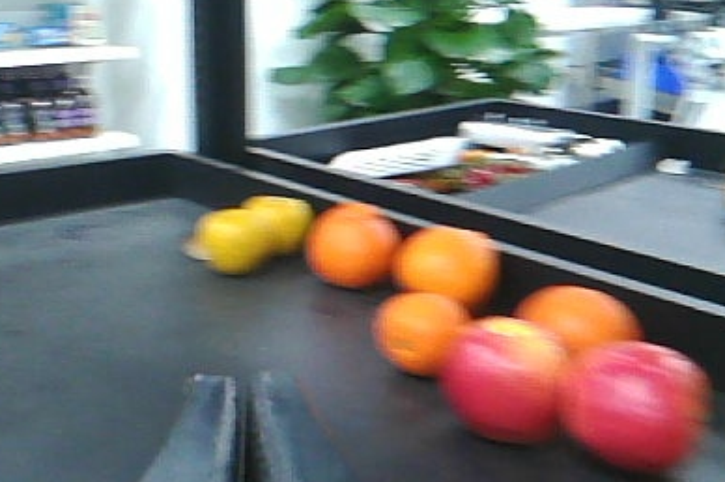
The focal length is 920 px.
For the apple at pixel (499, 372), the width is 8 centimetres.
